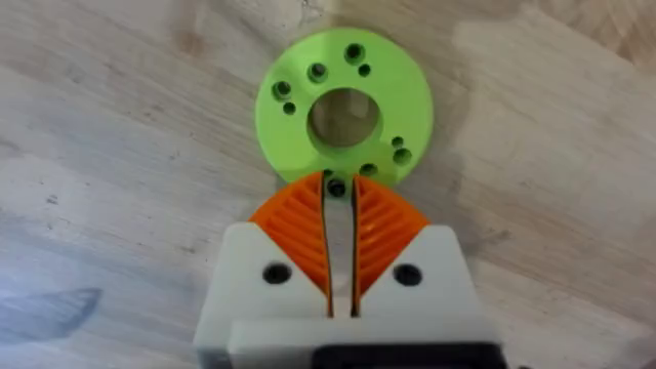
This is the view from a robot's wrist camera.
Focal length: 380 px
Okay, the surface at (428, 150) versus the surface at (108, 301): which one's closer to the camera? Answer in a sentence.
When the surface at (428, 150) and the surface at (108, 301) are compared by distance to the camera, the closer is the surface at (428, 150).
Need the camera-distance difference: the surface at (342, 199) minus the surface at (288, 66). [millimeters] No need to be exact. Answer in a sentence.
Along the optical axis, the surface at (342, 199) is offset behind the surface at (288, 66) by 40 mm.
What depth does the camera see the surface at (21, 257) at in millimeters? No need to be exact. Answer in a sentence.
Looking through the camera, the surface at (21, 257) is about 249 mm away.
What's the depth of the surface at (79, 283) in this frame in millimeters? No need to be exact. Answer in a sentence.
The depth of the surface at (79, 283) is 260 mm.
